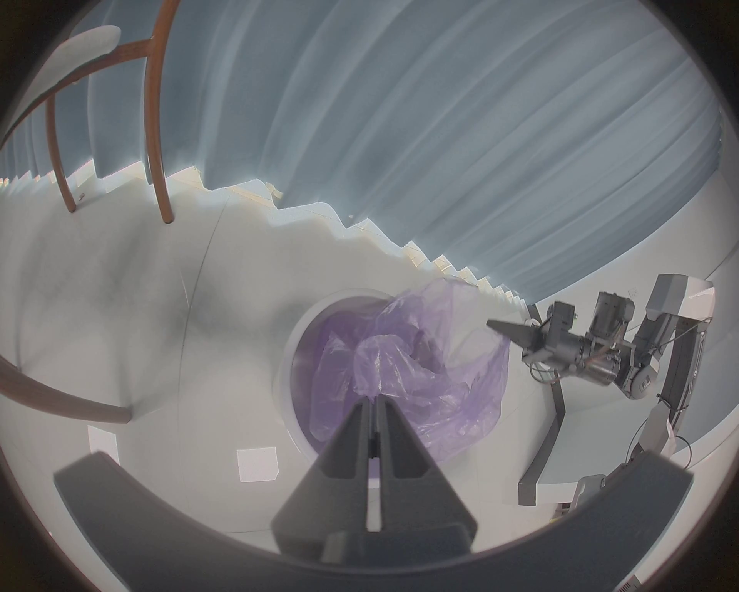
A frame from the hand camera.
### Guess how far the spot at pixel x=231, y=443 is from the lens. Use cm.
about 25.0 cm

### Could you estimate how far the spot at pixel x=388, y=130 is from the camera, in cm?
about 38.2 cm

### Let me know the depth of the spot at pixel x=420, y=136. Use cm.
about 35.3 cm

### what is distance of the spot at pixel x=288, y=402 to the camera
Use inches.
about 5.9 in

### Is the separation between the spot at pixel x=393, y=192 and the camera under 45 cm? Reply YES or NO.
NO

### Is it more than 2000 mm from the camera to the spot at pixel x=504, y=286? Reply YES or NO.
NO

